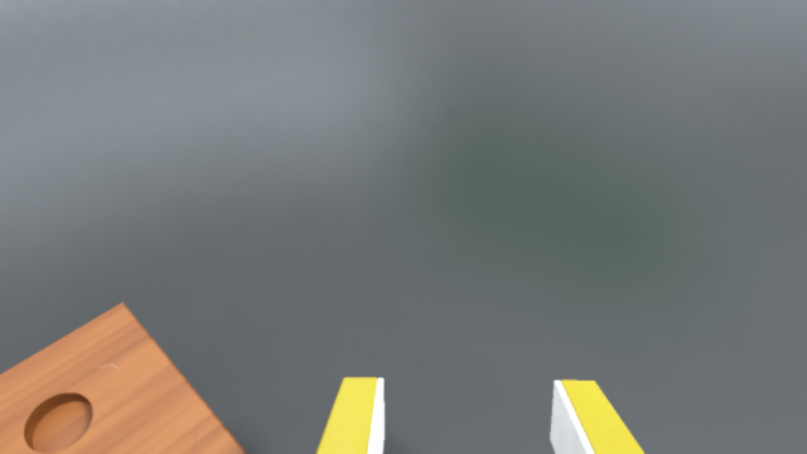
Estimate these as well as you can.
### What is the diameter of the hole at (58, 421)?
~1.4 centimeters

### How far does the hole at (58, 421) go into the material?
~0.5 centimeters

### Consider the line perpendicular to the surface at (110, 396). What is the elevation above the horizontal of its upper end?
~90°

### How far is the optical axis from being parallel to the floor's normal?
~42°

